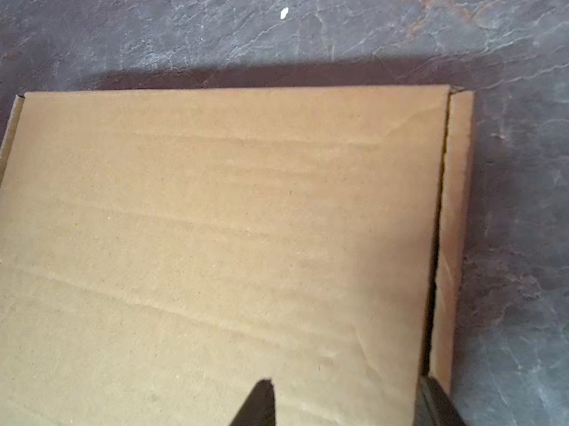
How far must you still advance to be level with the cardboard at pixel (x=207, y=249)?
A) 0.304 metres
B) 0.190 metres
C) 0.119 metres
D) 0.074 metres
D) 0.074 metres

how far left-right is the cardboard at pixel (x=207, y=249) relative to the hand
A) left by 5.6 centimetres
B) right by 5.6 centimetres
A) left by 5.6 centimetres

